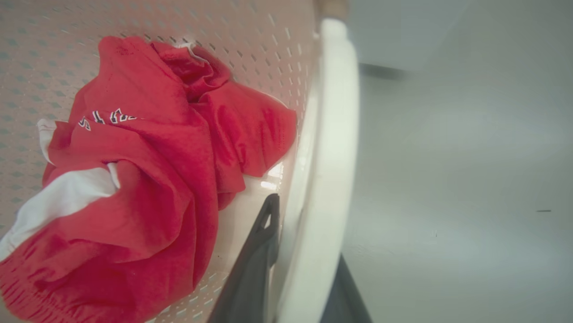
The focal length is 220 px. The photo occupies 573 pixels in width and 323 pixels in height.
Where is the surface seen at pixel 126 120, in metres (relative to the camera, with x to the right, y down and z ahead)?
(-0.110, -0.040, 0.151)

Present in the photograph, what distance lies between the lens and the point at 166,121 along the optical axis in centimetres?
15.4

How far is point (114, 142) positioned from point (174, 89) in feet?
0.175

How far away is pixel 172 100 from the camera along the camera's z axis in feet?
0.507

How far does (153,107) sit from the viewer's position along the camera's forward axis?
6.04 inches

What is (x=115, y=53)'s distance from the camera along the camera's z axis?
0.495ft

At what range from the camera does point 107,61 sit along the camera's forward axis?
0.152 metres

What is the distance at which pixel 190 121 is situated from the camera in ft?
0.520

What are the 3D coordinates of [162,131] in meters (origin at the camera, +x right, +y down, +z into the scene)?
(-0.084, -0.032, 0.150)

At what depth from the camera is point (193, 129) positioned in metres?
0.154

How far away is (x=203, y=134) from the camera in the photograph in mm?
157

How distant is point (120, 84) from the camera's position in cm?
15.2

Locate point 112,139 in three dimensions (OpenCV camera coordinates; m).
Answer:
(-0.115, -0.026, 0.144)
